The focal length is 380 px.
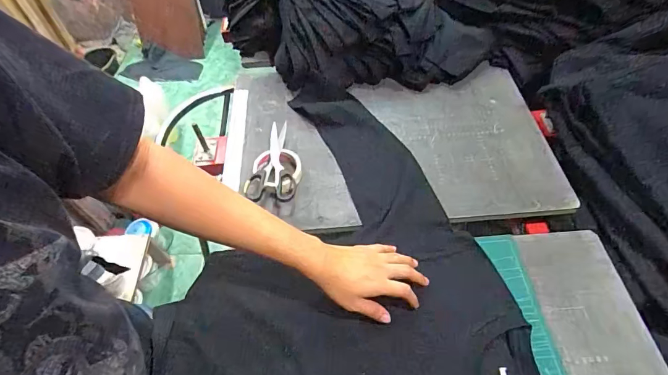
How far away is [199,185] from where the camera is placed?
42.6 centimetres

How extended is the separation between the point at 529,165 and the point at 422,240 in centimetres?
28.2

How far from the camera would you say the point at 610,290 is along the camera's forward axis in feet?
1.88

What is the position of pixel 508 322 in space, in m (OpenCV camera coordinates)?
(0.247, 0.191, 0.540)

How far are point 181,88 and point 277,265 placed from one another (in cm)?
202.9

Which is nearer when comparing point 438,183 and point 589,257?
point 589,257

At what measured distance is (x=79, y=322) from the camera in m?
0.28

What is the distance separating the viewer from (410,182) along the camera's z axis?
28.93 inches

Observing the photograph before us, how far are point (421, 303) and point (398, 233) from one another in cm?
12.1

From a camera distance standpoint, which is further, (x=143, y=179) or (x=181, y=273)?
(x=181, y=273)

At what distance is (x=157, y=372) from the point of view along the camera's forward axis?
1.715 feet

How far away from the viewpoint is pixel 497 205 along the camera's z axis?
0.68 m

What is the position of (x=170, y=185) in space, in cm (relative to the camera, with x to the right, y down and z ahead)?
(-17.9, -0.3, 41.1)

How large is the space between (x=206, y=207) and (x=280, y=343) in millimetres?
253

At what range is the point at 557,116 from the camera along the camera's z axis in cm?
80.4

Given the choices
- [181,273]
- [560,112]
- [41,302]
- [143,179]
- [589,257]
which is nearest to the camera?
[41,302]

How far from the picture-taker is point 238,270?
61.6cm

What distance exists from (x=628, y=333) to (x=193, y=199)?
0.62 metres

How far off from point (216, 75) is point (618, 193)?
237.1 cm

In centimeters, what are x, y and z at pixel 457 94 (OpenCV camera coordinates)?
(27.8, -20.9, 85.1)

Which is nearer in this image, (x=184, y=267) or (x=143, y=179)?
(x=143, y=179)

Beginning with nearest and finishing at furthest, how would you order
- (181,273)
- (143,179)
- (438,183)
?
(143,179)
(438,183)
(181,273)

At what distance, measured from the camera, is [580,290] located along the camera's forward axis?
1.887 feet
